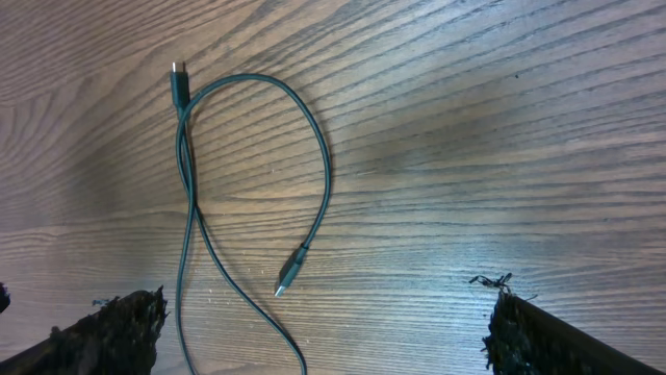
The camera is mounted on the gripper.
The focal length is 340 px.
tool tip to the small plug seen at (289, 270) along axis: 13 centimetres.
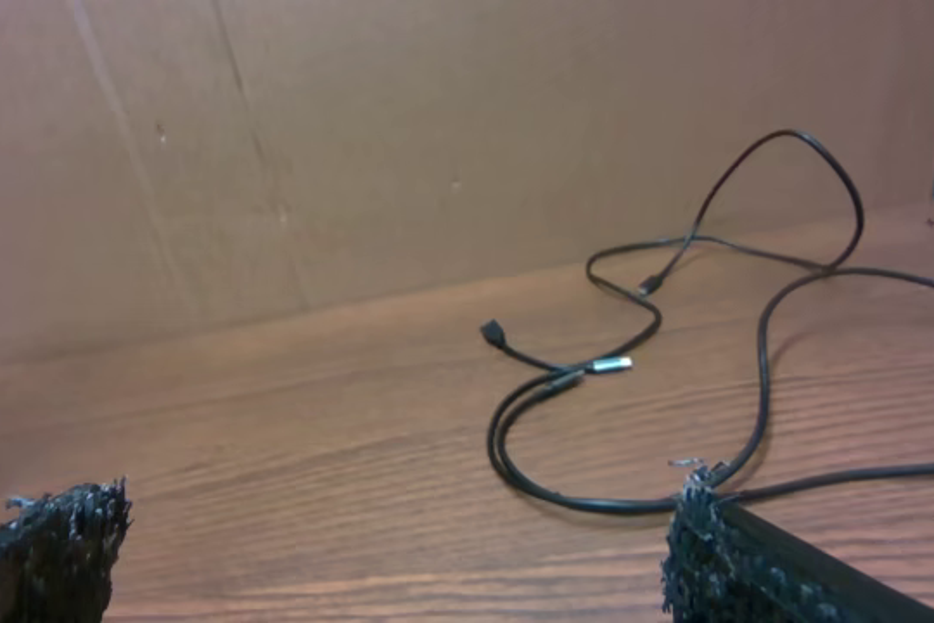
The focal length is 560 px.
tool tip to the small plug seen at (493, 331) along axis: 37 centimetres.
